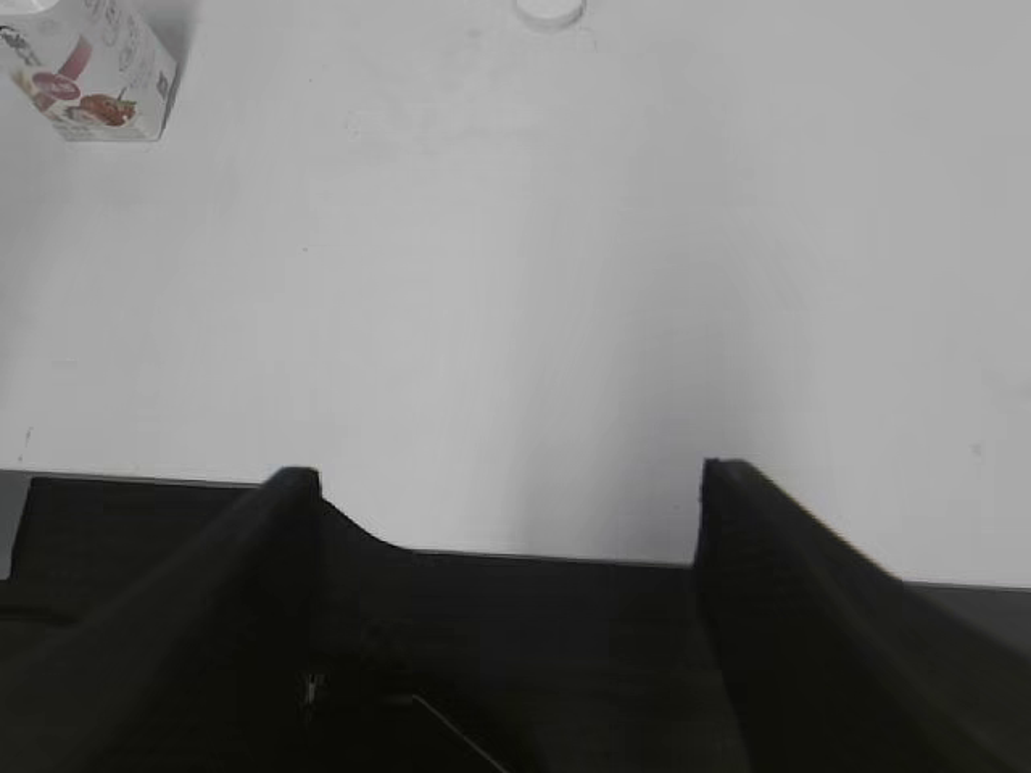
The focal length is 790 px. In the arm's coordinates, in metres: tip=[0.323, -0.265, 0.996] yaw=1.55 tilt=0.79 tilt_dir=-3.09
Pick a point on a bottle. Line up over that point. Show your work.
Bottle: at (89, 73)
Going straight down, the gripper lands at: (543, 604)
Error right in the picture ~ -0.199 m
Error up in the picture ~ 0.233 m
Picture right, in the arm's axes = (cos(yaw), sin(yaw)) = (cos(1.55), sin(1.55)) = (0.021, 1.000)
Picture up, in the arm's axes = (-sin(yaw), cos(yaw)) = (-1.000, 0.021)
Move = error right * picture right + error up * picture up = -0.199 * (0.021, 1.000) + 0.233 * (-1.000, 0.021) = (-0.237, -0.194) m
Goal = tip + move = (0.323, -0.265) + (-0.237, -0.194) = (0.086, -0.459) m
Distance to move = sqrt((-0.237)**2 + (-0.194)**2) = 0.306 m
Lined up already (within 0.02 m)? 0.306 >= 0.02, so no
